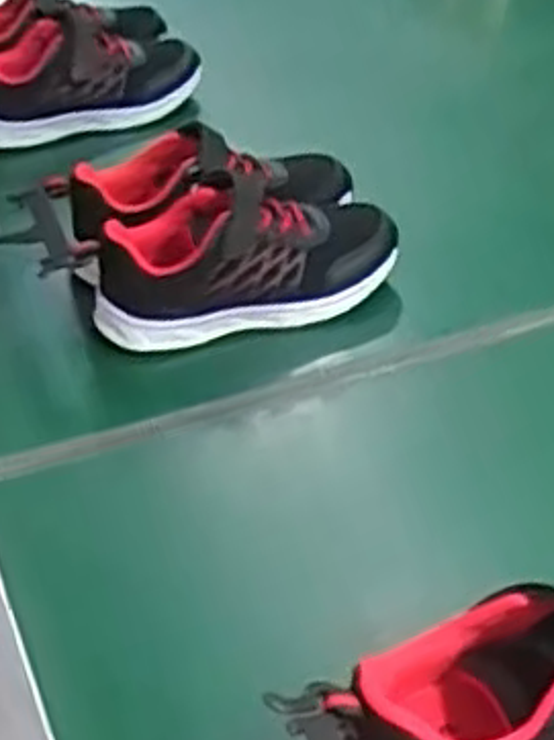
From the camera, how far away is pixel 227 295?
749 mm

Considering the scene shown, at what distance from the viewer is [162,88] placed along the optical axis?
0.996m

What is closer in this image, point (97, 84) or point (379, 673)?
point (379, 673)

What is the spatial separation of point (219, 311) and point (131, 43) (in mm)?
360

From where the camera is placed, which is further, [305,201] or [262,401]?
[305,201]

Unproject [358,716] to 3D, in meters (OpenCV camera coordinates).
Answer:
(0.033, 0.139, 0.456)

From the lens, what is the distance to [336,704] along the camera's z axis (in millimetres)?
448

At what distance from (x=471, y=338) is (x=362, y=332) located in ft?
0.253

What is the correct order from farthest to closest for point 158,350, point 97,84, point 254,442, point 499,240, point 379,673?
point 499,240
point 97,84
point 158,350
point 254,442
point 379,673

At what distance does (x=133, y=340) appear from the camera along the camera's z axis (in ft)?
2.479

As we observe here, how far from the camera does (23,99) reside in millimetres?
962

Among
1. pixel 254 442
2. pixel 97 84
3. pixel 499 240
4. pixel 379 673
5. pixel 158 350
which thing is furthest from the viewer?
pixel 499 240

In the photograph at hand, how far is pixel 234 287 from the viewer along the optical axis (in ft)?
2.455

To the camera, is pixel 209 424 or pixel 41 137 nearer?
pixel 209 424

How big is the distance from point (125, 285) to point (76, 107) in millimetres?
276

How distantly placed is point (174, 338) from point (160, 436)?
0.289ft

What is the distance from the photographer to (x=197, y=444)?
26.97 inches

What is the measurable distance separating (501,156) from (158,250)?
43.3cm

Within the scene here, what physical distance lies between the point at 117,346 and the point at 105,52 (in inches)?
11.60

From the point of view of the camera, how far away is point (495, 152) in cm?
106.2

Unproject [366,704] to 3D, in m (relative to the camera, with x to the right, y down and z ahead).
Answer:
(0.036, 0.133, 0.452)

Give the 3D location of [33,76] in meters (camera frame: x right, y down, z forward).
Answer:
(-0.200, -0.241, 0.955)

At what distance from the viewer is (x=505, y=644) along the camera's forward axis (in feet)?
1.671
